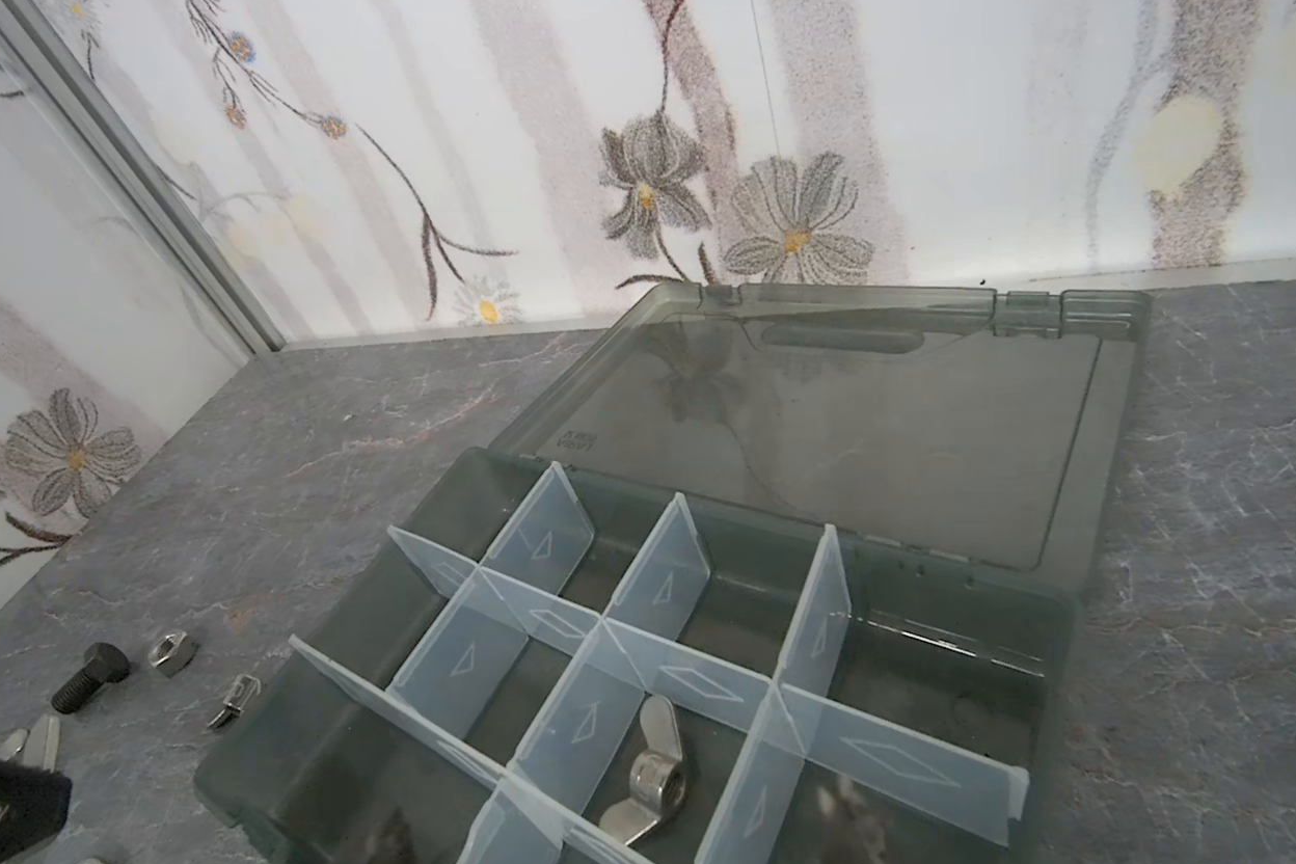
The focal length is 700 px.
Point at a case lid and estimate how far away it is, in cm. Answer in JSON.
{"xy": [911, 414], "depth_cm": 36.5}
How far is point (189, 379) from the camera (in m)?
0.734
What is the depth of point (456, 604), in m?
0.306
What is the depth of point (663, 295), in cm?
51.1
